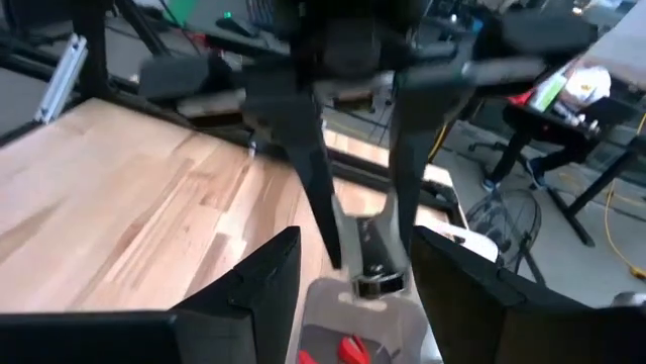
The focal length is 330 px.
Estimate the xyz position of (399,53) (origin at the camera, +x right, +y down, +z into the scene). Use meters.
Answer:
(0.030, -0.056, 0.141)

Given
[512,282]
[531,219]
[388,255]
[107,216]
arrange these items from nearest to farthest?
1. [512,282]
2. [388,255]
3. [107,216]
4. [531,219]

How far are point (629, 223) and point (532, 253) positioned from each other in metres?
1.702

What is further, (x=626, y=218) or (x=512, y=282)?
(x=626, y=218)

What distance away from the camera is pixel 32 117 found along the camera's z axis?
0.511 meters

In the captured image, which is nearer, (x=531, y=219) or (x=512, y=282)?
(x=512, y=282)

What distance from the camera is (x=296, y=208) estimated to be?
21.62 inches

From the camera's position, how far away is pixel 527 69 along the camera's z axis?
14.0 centimetres

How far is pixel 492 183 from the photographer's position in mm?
2776

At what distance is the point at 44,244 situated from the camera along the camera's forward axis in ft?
1.201

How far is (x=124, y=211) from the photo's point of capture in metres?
0.433

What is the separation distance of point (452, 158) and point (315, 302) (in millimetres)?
2829

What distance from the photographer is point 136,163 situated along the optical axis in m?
0.509

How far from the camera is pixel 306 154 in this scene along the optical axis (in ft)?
0.467

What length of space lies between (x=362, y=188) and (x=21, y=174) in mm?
528

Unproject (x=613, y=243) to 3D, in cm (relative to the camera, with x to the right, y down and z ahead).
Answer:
(231.9, 49.4, 264.5)

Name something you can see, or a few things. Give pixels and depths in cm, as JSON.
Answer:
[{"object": "grey tray", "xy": [333, 302], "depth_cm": 37.5}]

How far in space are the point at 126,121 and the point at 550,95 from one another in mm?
2468
